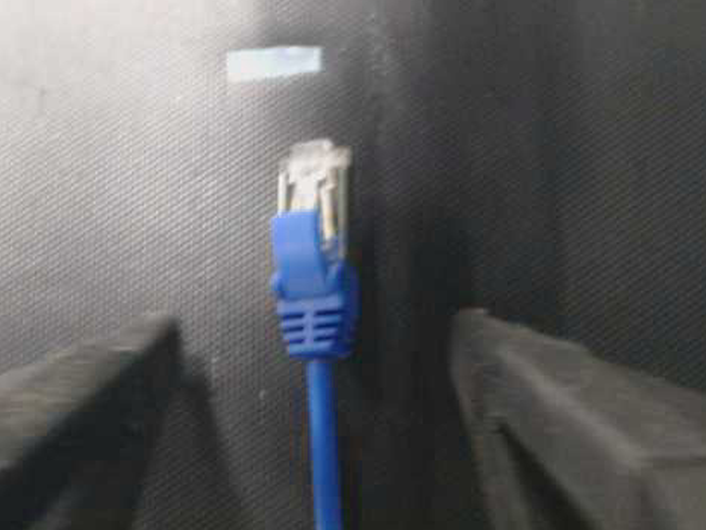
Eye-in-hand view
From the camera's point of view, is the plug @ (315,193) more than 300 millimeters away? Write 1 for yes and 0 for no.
0
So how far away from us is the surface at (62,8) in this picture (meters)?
Roughly 0.188 meters.
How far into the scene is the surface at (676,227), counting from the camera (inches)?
Roughly 6.8 inches.
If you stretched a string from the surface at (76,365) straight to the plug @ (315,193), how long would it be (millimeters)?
Roughly 53 millimeters.
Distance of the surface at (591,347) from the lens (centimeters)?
Roughly 16.7 centimeters.
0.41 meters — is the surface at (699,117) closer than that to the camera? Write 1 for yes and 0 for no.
1
